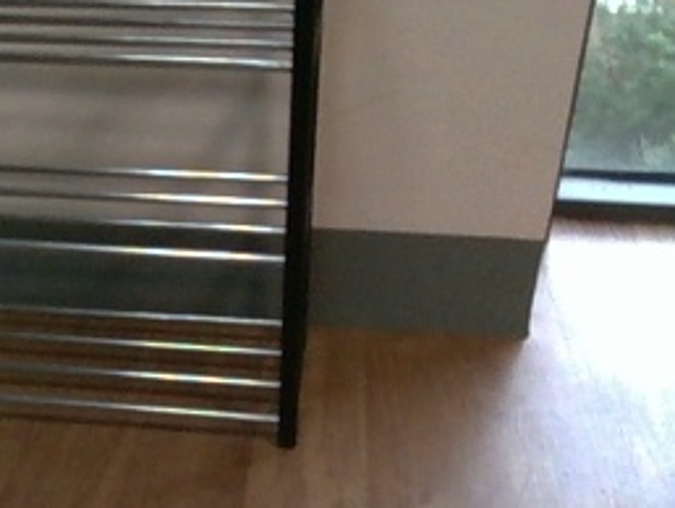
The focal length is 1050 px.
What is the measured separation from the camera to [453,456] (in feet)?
3.28

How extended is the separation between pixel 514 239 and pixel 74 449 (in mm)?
512

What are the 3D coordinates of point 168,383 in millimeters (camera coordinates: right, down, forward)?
(-176, 135, 1073)

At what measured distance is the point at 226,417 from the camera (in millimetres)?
998

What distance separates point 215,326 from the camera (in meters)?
1.21

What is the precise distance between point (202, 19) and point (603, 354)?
57.6cm

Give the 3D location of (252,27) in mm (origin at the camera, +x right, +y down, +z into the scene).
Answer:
(-82, -208, 1000)

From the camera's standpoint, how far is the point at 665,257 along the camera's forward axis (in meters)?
1.46

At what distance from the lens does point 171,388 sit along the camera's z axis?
3.503 feet

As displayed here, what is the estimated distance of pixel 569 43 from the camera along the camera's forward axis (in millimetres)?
1050

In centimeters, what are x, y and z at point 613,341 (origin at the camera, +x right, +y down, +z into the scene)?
(31.2, 10.3, 123.7)

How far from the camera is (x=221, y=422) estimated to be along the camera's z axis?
3.357 ft

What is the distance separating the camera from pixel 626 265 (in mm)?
1426

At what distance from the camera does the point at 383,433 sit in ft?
3.38
